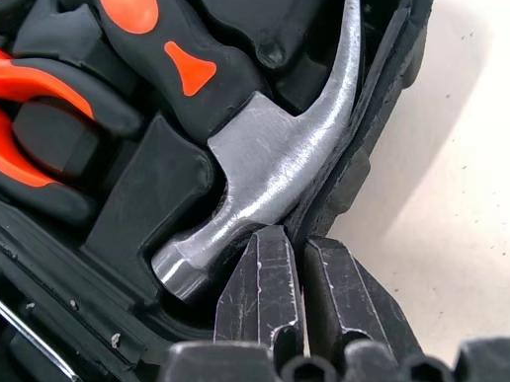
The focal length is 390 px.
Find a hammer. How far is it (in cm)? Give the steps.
Location: (271, 155)
Opposite edges: (156, 275), (359, 65)
Span in the image = sqrt((359 - 156)**2 + (275 - 65)**2) = 292 px
Physical span ~ 8.0 cm
Depth = focal length * physical span / span in the image = 390 * 8.0 / 292 = 10.7 cm
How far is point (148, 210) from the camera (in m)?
0.130
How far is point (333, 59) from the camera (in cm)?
11.2
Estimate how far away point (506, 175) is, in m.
0.127
